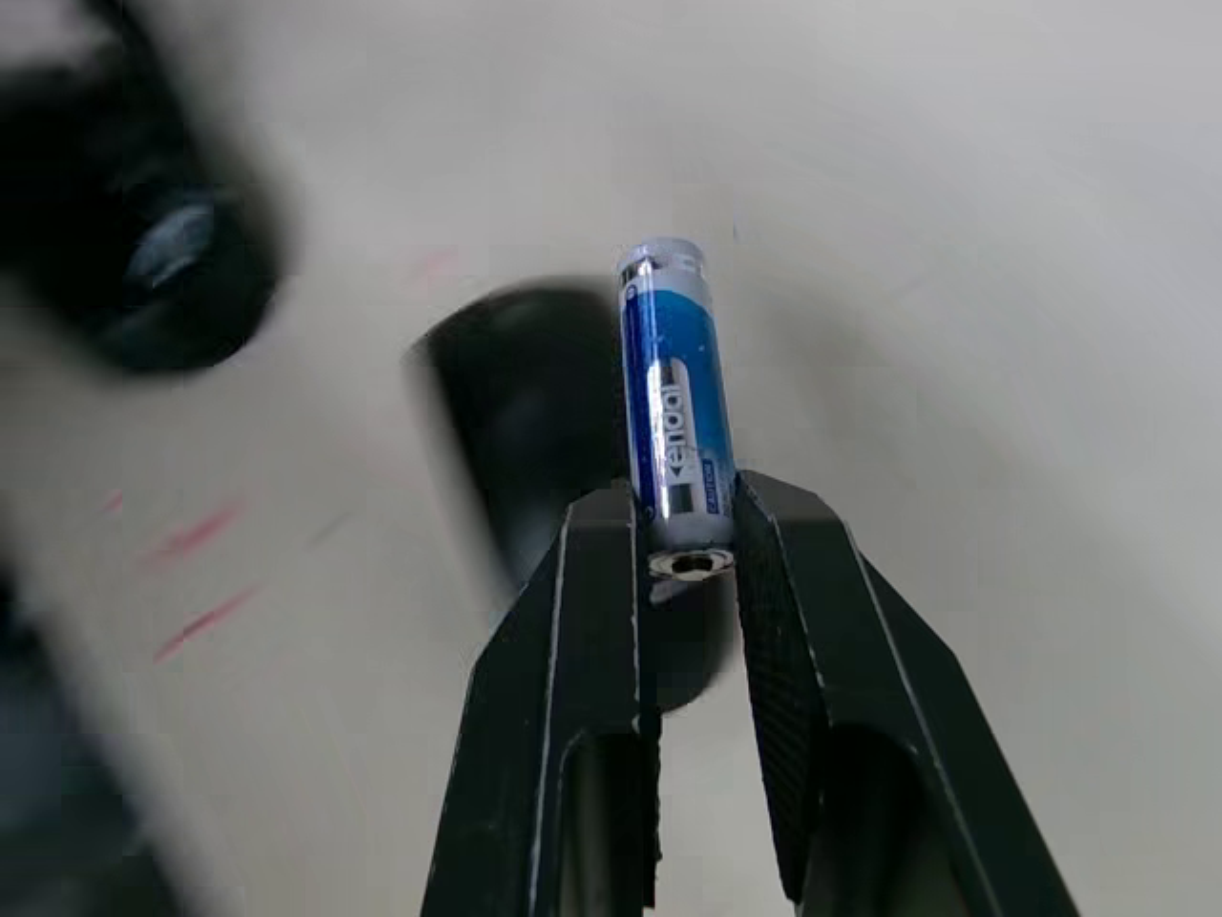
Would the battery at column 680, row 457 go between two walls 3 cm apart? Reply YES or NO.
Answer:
YES
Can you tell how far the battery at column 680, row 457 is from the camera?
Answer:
0.099 m
